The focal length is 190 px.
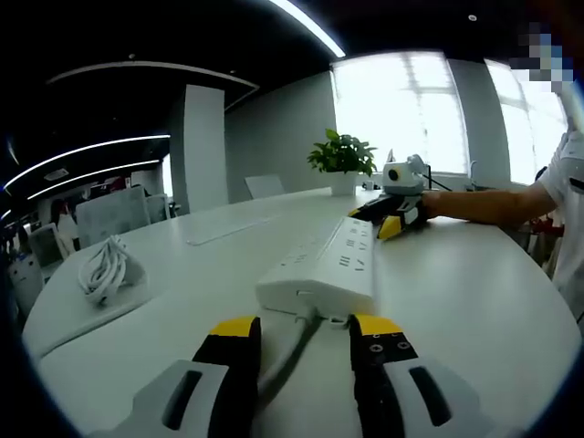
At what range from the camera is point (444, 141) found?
5.710 ft

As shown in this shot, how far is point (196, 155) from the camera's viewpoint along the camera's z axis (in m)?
2.399

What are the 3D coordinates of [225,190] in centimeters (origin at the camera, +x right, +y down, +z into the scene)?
(-120.7, -60.5, 296.7)

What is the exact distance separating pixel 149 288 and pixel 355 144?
1.034 meters

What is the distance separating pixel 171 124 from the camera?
92.29 inches

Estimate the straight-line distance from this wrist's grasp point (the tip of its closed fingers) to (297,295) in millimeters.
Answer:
7

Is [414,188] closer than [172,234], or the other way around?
[414,188]

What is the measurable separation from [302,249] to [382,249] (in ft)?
0.426

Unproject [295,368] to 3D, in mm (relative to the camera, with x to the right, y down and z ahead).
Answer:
(-3, 81, 90)

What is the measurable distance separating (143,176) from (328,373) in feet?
20.702

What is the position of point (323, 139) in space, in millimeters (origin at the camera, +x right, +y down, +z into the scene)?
(330, -1221, 2476)

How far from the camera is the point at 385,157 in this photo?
222.0 centimetres

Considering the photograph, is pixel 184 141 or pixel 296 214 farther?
pixel 184 141

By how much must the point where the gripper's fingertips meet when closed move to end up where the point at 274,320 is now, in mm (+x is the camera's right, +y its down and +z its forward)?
(-17, 20, 9)

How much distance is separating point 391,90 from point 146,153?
6.062 metres

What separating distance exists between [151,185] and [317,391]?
6.334 metres

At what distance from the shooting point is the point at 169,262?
0.254 metres

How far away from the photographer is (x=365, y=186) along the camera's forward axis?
1381 millimetres

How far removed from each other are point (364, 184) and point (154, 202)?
6.214 feet

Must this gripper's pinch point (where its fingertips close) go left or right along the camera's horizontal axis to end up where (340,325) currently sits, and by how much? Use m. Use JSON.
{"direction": "right", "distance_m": 0.031}

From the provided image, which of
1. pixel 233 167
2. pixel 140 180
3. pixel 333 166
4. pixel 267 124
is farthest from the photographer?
pixel 140 180

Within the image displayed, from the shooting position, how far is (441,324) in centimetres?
9.8

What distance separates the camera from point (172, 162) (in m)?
2.506

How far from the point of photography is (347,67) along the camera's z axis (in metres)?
2.014

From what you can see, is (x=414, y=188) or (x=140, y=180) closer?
(x=414, y=188)

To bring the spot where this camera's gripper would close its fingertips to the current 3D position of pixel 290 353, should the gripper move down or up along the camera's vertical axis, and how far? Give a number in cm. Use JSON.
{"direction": "down", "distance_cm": 2.7}

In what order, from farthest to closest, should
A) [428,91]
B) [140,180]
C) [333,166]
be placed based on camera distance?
[140,180], [428,91], [333,166]
